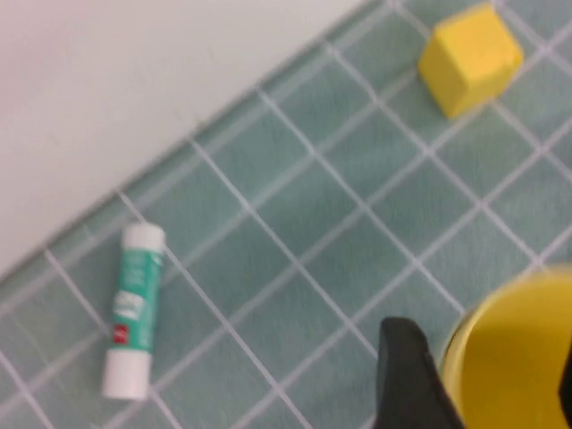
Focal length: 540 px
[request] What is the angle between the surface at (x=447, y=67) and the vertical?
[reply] 3 degrees
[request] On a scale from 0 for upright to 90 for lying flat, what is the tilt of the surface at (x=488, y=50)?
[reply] 86 degrees
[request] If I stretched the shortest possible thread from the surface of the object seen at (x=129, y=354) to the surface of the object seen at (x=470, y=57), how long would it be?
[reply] 17.1 cm
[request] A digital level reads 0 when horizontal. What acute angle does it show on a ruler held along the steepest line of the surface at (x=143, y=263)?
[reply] 30 degrees
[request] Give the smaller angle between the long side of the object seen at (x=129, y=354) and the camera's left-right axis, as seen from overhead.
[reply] 88 degrees
